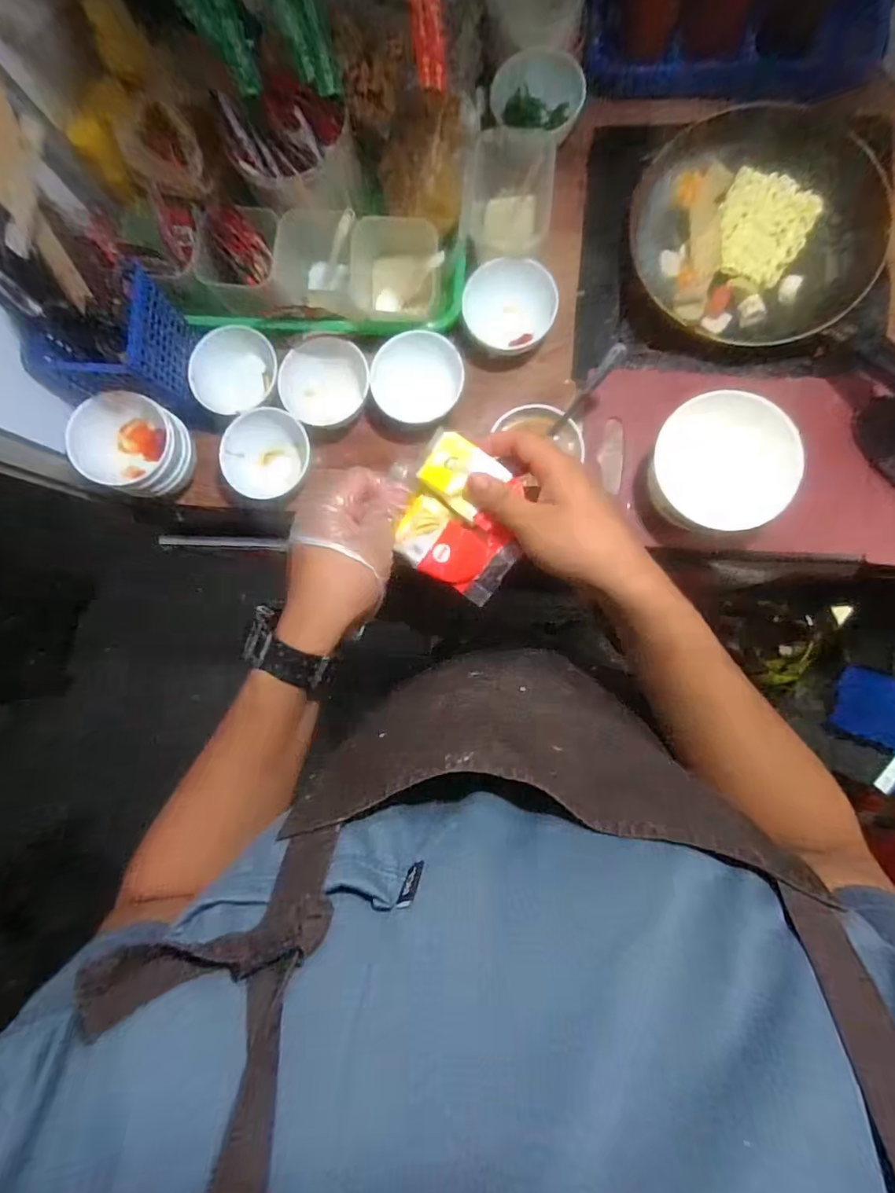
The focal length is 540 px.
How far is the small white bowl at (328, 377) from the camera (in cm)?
56.8
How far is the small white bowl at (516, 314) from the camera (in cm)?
56.5
